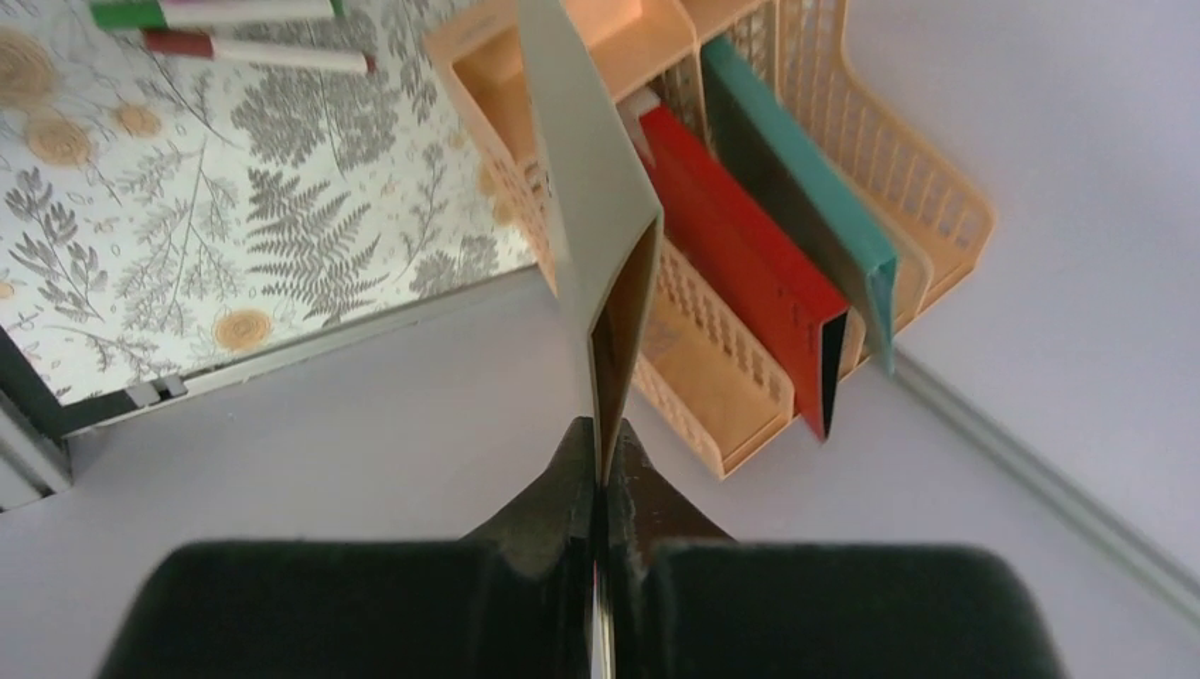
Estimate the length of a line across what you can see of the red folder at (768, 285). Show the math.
Physical size: about 23.1 cm
Edge pixels: (644, 115), (837, 379)
Apparent size = sqrt((837 - 644)^2 + (379 - 115)^2) = 327 px
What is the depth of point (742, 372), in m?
0.580
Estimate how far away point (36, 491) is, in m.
0.464
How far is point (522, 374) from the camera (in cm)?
62.0
